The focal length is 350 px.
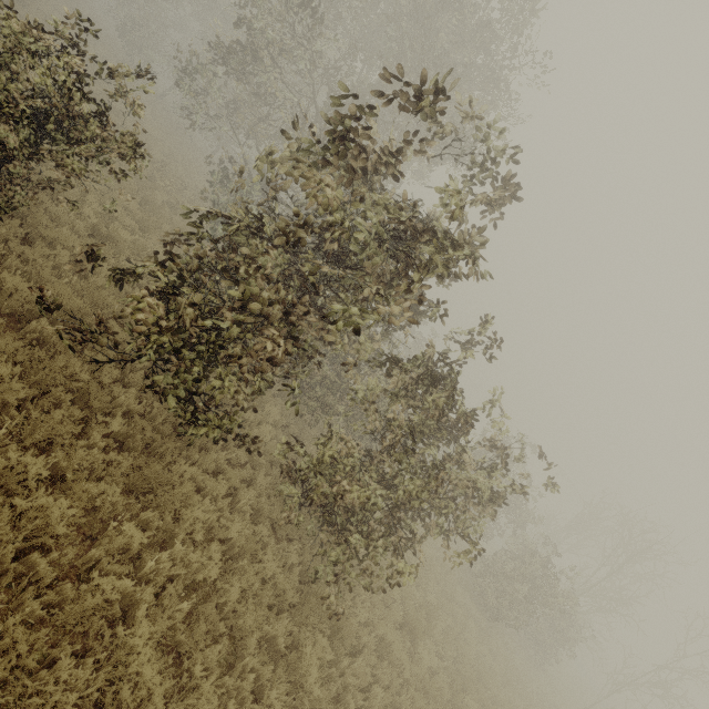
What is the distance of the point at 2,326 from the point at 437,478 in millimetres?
7311

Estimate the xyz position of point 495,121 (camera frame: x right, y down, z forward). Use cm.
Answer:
(206, -340, 517)

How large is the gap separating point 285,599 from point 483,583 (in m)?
14.4

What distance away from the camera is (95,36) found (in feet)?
15.0

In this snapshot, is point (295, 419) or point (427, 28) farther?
point (427, 28)

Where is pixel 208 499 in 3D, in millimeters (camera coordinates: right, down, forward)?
(-2782, 2761, 6770)

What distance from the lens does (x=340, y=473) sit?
6898mm

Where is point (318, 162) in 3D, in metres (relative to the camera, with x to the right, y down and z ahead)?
(-0.45, -2.38, 4.39)

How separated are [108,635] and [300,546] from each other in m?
4.81

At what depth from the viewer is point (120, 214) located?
10.5 meters

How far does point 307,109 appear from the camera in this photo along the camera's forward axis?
15.8 metres

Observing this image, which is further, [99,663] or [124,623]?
[124,623]

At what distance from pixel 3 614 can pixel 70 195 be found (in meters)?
9.01

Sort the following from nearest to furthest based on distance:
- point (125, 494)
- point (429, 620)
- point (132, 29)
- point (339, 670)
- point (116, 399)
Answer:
point (125, 494)
point (116, 399)
point (339, 670)
point (429, 620)
point (132, 29)

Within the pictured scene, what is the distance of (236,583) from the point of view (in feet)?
18.8

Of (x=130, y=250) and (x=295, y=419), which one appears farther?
(x=295, y=419)

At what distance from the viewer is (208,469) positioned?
7324 mm

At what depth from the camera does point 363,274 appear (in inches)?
220

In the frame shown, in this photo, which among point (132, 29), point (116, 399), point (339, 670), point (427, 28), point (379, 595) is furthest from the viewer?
point (132, 29)

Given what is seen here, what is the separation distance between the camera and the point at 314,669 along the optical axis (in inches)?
226

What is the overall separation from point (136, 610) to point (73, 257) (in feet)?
23.9

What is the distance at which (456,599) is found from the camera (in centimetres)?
1483

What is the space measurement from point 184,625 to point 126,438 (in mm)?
3091
